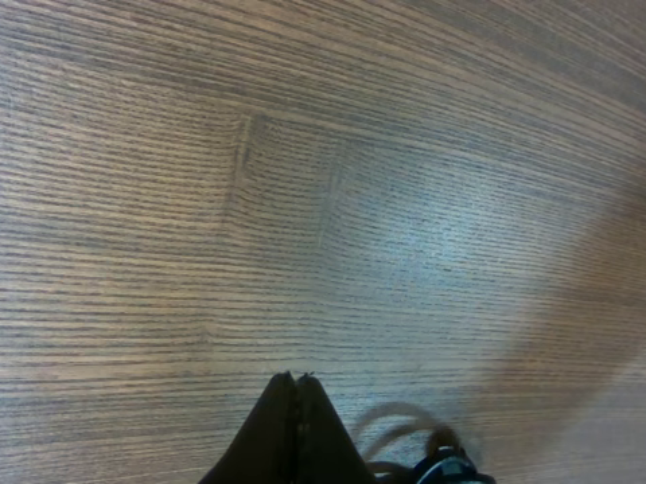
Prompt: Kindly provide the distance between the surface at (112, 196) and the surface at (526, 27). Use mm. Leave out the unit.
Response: 171

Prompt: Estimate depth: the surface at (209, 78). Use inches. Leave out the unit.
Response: 5.2

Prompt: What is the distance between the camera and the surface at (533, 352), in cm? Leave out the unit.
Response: 23.9

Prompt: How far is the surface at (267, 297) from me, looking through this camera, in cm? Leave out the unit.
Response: 15.9

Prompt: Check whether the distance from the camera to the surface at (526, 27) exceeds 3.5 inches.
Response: yep

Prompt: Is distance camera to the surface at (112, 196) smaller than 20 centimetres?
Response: yep

